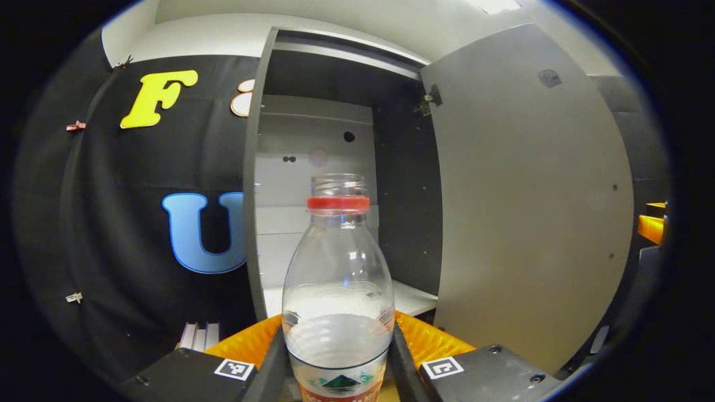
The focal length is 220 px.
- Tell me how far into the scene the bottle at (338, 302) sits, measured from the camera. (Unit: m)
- Roughly 0.087 metres
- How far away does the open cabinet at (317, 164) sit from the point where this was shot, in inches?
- Roughly 23.9 inches
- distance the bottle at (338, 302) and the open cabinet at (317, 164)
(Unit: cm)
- Roughly 55.7 centimetres
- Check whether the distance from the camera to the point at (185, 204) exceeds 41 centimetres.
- Yes
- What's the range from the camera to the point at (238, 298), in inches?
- Roughly 23.6 inches
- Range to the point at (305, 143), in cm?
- Roughly 59.4 centimetres
